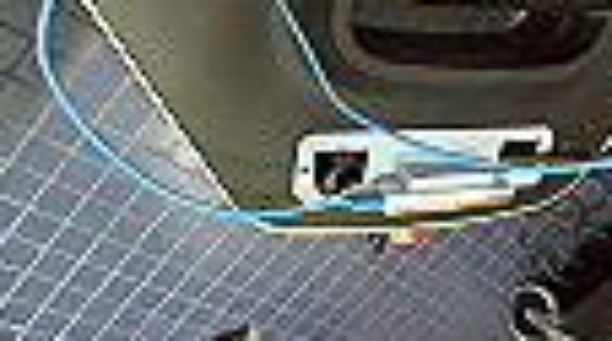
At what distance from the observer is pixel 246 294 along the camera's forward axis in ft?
2.781

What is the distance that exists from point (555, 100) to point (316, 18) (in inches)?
8.50

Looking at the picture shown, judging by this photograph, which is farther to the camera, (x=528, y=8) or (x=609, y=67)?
(x=609, y=67)

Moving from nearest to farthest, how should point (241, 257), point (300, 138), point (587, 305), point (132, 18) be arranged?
point (132, 18), point (300, 138), point (241, 257), point (587, 305)

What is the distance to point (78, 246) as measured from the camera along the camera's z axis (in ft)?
2.274

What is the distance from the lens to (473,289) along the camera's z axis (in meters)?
1.061

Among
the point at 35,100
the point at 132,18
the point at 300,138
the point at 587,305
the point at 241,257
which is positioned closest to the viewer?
the point at 132,18

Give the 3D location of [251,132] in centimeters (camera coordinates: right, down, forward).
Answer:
(-3.6, -2.5, 32.3)

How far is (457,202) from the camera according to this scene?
356 millimetres

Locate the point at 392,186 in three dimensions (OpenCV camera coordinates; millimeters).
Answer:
(63, 12, 351)

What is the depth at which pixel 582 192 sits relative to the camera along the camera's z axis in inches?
39.53

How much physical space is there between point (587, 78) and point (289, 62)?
25.0cm

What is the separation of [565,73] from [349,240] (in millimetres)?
563

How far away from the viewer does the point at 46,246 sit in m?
0.677

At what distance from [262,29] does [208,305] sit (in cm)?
63.9

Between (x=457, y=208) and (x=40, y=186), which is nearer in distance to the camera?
(x=457, y=208)

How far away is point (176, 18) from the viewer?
0.278 meters

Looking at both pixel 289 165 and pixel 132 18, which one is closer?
pixel 132 18

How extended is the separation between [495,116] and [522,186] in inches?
3.20

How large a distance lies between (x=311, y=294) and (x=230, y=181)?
0.615m

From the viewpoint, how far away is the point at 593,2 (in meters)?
0.274

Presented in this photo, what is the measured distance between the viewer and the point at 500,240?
39.59 inches

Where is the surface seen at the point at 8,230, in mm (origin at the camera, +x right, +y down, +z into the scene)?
(-393, 79, 648)
